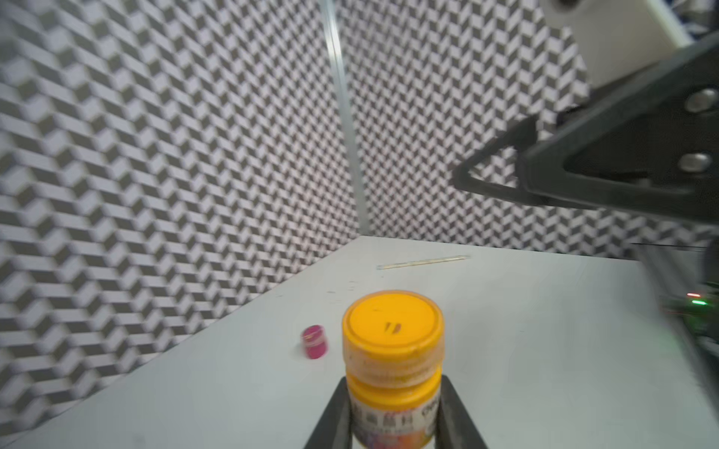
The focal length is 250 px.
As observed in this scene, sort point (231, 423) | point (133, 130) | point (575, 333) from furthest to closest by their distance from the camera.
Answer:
1. point (133, 130)
2. point (575, 333)
3. point (231, 423)

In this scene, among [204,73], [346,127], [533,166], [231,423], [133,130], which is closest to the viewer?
[533,166]

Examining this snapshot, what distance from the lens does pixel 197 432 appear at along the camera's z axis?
298mm

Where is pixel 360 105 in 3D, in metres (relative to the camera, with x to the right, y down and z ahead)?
(-0.061, -0.376, 0.741)

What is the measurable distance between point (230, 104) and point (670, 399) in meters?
0.780

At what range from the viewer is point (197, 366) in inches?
15.91

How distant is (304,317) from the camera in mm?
479

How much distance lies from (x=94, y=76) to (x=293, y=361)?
0.484 meters

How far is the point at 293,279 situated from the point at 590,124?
2.052 feet

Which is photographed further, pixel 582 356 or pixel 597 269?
pixel 597 269

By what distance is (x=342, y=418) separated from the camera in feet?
0.238

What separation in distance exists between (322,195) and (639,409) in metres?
0.718

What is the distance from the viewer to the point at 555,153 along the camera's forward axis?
0.351 ft

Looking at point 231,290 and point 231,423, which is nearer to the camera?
point 231,423

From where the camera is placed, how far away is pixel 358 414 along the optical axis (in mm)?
76

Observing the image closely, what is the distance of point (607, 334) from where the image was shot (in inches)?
13.39

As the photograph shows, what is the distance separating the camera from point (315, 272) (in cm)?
65.3

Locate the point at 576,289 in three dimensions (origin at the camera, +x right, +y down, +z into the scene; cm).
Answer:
(33.8, 7.6, 43.8)

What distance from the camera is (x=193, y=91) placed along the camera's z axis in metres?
0.463

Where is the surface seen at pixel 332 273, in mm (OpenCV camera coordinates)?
(-123, 78, 632)

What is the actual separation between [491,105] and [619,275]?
1.346 ft

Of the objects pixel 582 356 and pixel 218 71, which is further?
pixel 218 71

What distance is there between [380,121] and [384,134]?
0.034 metres
